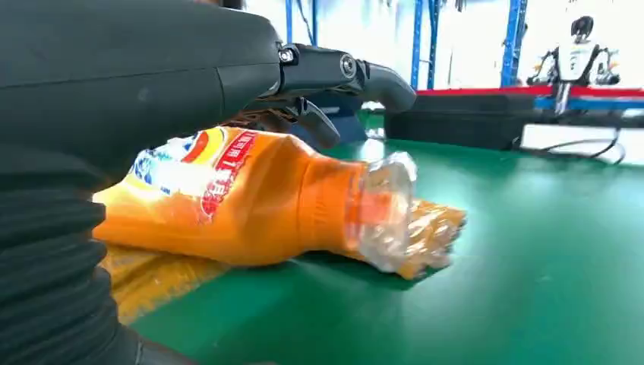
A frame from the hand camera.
From the camera's point of view, which is nearer: the surface at (569, 150) or the surface at (580, 109)? Use a full sentence. Between the surface at (569, 150) and the surface at (580, 109), the lens is nearest to the surface at (569, 150).
please estimate depth for the surface at (348, 137)
Use a full sentence. The distance from the camera to the surface at (348, 137) is 73.1 cm.
Work out how far the surface at (580, 109) is from the surface at (569, 150). Use a full sentence. Taking depth into account, the surface at (580, 109) and the surface at (569, 150) are 173.7 cm apart.
